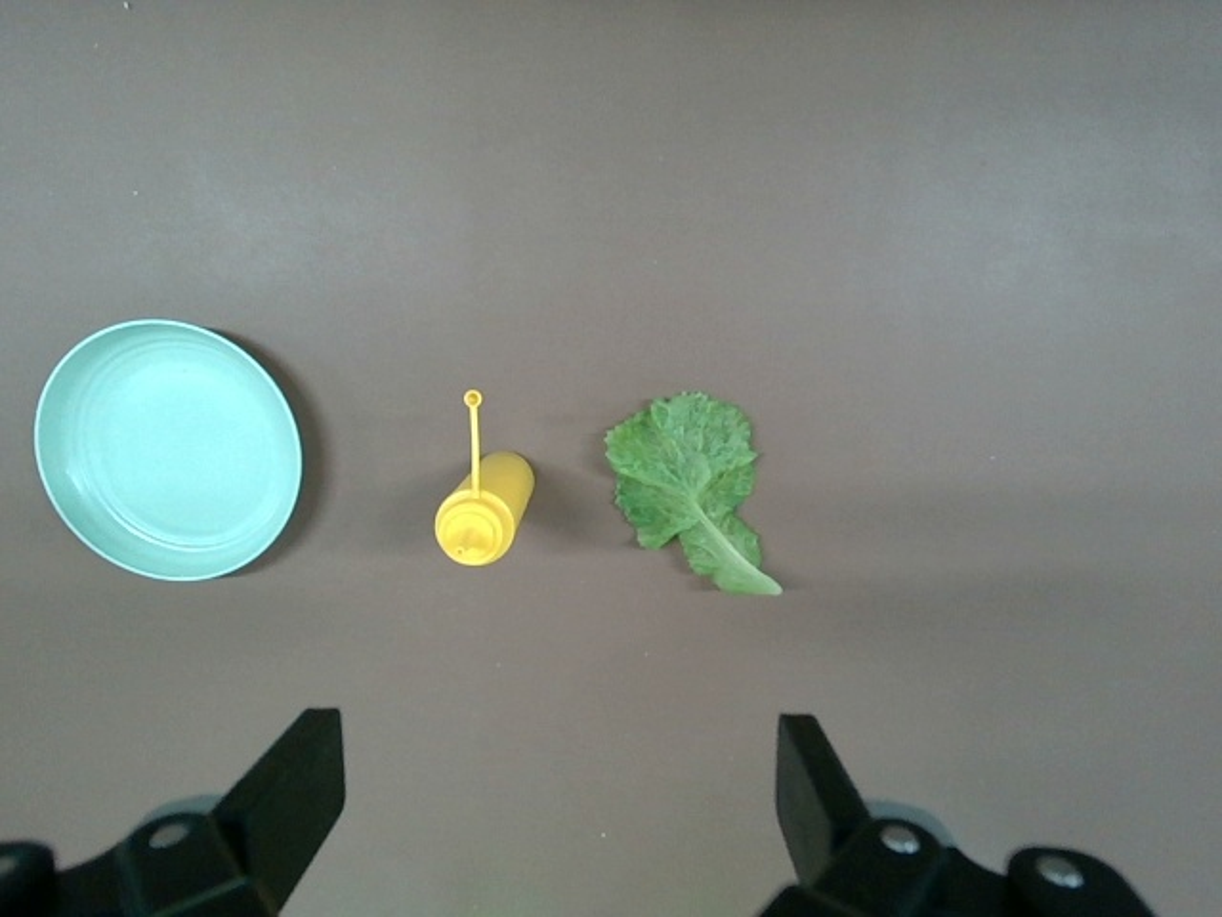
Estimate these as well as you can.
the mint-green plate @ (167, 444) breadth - 20 centimeters
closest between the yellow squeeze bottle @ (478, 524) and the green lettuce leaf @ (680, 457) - the yellow squeeze bottle
